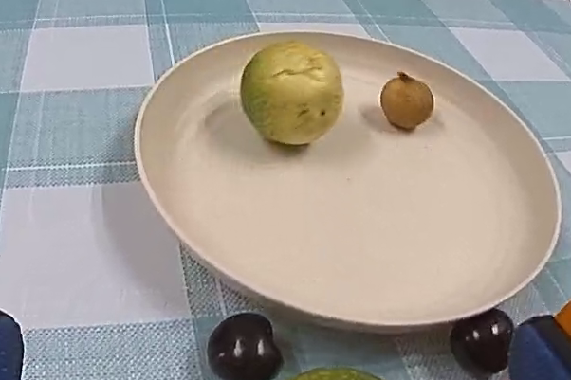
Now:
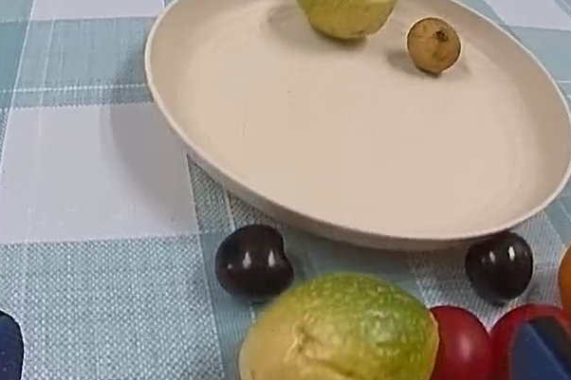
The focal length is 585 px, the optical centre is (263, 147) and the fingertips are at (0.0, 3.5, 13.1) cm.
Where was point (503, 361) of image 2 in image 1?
out of view
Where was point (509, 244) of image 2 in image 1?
[494, 321]
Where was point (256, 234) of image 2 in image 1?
[246, 323]
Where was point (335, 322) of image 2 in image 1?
out of view
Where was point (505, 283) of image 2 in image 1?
[487, 360]
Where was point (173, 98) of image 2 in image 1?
[161, 184]
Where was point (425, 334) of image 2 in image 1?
out of view
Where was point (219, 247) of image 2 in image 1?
[211, 335]
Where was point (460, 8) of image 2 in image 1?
[446, 70]
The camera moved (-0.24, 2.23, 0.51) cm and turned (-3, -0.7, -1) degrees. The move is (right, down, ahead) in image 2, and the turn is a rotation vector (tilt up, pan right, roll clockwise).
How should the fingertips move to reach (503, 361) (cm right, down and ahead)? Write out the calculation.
Same point in image 1: out of view, so can't triangulate
Estimated depth ≈ 17.6 cm
Right of the camera ≈ 8.1 cm
Down from the camera ≈ 7.2 cm
From the fingertips = (right, down, depth) - fingertips = (8.1, 7.2, 17.6) - (0.0, 3.5, 13.1) = (8.1, 3.7, 4.5) cm
Is that point where the fingertips would close? no
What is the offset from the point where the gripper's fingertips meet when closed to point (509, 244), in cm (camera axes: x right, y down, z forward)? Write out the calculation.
Same point in image 1: (494, 321)
Lens distortion: too large to triangulate
Estimated depth ≈ 20.9 cm
Right of the camera ≈ 9.5 cm
Down from the camera ≈ 3.7 cm
From the fingertips = (right, down, depth) - fingertips = (9.5, 3.7, 20.9) - (0.0, 3.5, 13.1) = (9.5, 0.2, 7.8) cm
Is that point where the fingertips would close? no
